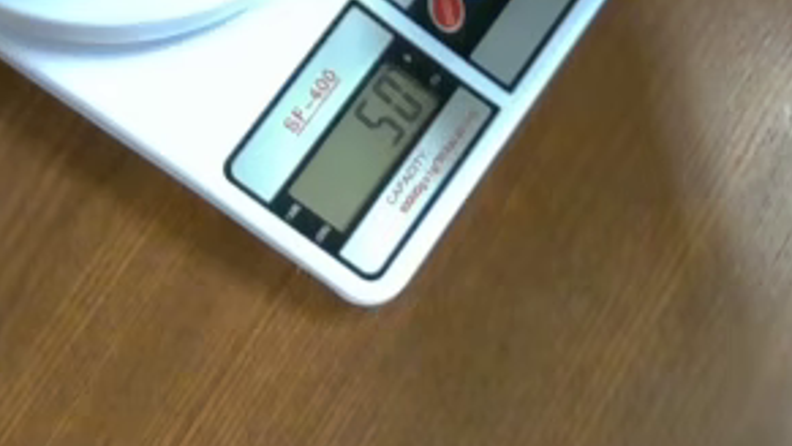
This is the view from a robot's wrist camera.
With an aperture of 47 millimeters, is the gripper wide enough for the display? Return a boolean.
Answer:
true
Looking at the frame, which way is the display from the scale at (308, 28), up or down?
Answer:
down
